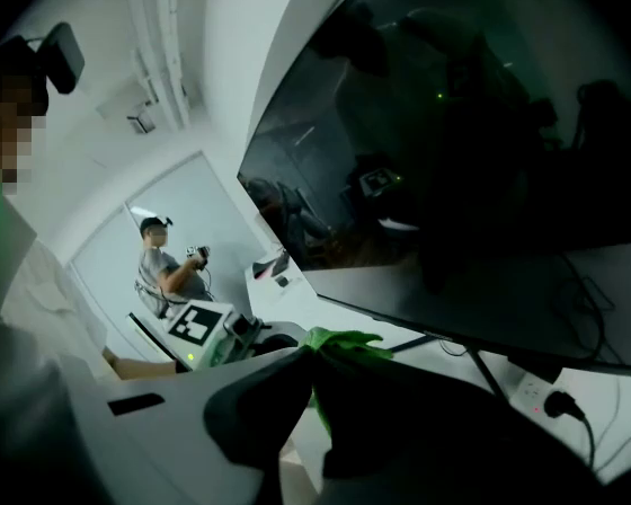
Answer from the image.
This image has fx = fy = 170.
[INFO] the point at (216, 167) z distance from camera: 72.7 inches
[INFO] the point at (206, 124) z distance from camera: 67.1 inches
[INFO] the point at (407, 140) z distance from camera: 4.0 inches
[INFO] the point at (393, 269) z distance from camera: 7.6 inches
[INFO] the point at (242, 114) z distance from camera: 39.1 inches
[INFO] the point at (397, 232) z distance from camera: 6.2 inches
